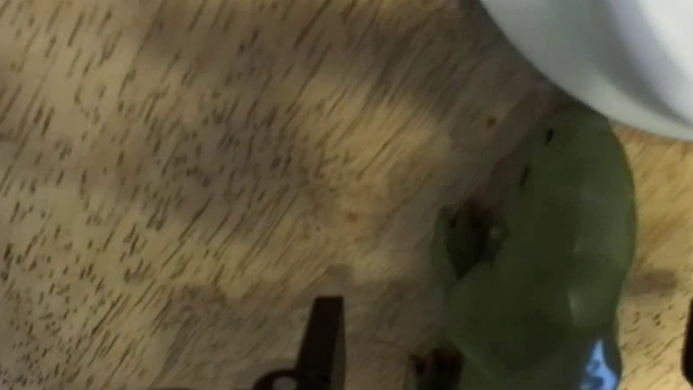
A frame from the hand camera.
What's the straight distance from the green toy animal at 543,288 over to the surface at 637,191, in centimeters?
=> ~6.7 centimeters.
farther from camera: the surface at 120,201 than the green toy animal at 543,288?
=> Yes.
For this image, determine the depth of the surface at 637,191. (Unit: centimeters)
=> ~19.7 centimeters.
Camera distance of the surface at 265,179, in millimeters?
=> ~184 millimeters.
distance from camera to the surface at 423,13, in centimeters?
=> ~16.7 centimeters.
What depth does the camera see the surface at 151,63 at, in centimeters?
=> ~16.8 centimeters.
